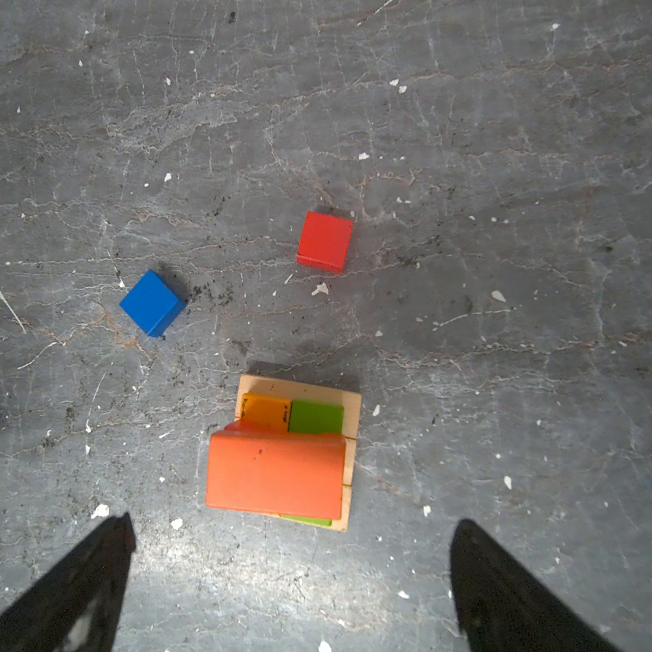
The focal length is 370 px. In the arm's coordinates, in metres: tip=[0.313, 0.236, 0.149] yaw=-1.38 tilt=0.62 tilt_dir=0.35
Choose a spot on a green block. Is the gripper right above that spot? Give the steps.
Green block: at (316, 416)
Where the gripper would land: (302, 474)
Error right in the picture ≈ 0.005 m
Error up in the picture ≈ 0.018 m
Picture right, in the arm's axes = (cos(yaw), sin(yaw)) = (cos(-1.38), sin(-1.38)) = (0.190, -0.982)
Picture up, in the arm's axes = (-sin(yaw), cos(yaw)) = (0.982, 0.190)
Move = error right × picture right + error up × picture up = 0.005 × (0.190, -0.982) + 0.018 × (0.982, 0.190) = (0.019, -0.001) m
Goal = tip + move = (0.313, 0.236) + (0.019, -0.001) = (0.332, 0.235) m
Distance to move = √(0.019² + (-0.001)²) = 0.019 m
Lined up (within 0.02 m)? 0.019 < 0.02, so yes
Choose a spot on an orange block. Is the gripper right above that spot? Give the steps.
Orange block: at (267, 412)
Where the gripper would land: (302, 474)
Error right in the picture ≈ -0.023 m
Error up in the picture ≈ 0.021 m
Picture right, in the arm's axes = (cos(yaw), sin(yaw)) = (cos(-1.38), sin(-1.38)) = (0.190, -0.982)
Picture up, in the arm's axes = (-sin(yaw), cos(yaw)) = (0.982, 0.190)
Move = error right × picture right + error up × picture up = -0.023 × (0.190, -0.982) + 0.021 × (0.982, 0.190) = (0.016, 0.027) m
Goal = tip + move = (0.313, 0.236) + (0.016, 0.027) = (0.329, 0.263) m
Distance to move = √(0.016² + 0.027²) = 0.031 m
Lined up (within 0.02 m)? 0.031 ≥ 0.02, so no
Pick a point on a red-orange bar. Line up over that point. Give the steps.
Red-orange bar: at (275, 474)
Where the gripper would land: (302, 474)
Error right in the picture ≈ -0.012 m
Error up in the picture ≈ -0.001 m
Picture right, in the arm's axes = (cos(yaw), sin(yaw)) = (cos(-1.38), sin(-1.38)) = (0.190, -0.982)
Picture up, in the arm's axes = (-sin(yaw), cos(yaw)) = (0.982, 0.190)
Move = error right × picture right + error up × picture up = -0.012 × (0.190, -0.982) + (-0.001) × (0.982, 0.190) = (-0.003, 0.012) m
Goal = tip + move = (0.313, 0.236) + (-0.003, 0.012) = (0.310, 0.248) m
Distance to move = √((-0.003)² + 0.012²) = 0.012 m
Lined up to begin with (within 0.02 m)? 0.012 < 0.02, so yes
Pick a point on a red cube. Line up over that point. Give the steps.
Red cube: at (324, 242)
Where the gripper would land: (302, 474)
Error right in the picture ≈ 0.010 m
Error up in the picture ≈ 0.117 m
Picture right, in the arm's axes = (cos(yaw), sin(yaw)) = (cos(-1.38), sin(-1.38)) = (0.190, -0.982)
Picture up, in the arm's axes = (-sin(yaw), cos(yaw)) = (0.982, 0.190)
Move = error right × picture right + error up × picture up = 0.010 × (0.190, -0.982) + 0.117 × (0.982, 0.190) = (0.117, 0.012) m
Goal = tip + move = (0.313, 0.236) + (0.117, 0.012) = (0.430, 0.248) m
Distance to move = √(0.117² + 0.012²) = 0.118 m
Lined up to begin with (within 0.02 m)? 0.118 ≥ 0.02, so no
